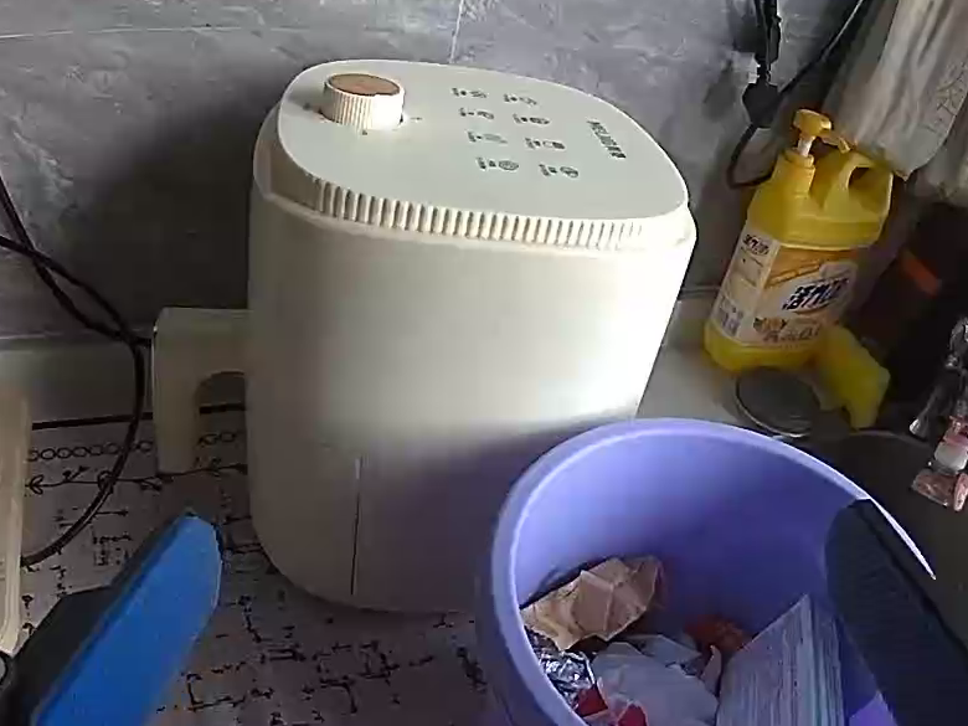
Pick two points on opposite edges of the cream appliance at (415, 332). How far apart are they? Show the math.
Physical size ≈ 19.0 cm
Opposite edges: (248, 277), (637, 407)
Size in pixels = √((637 − 248)² + (407 − 277)²) = 410 px
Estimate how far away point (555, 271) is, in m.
0.294
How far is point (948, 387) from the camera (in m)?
0.619
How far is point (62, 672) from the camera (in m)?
0.069
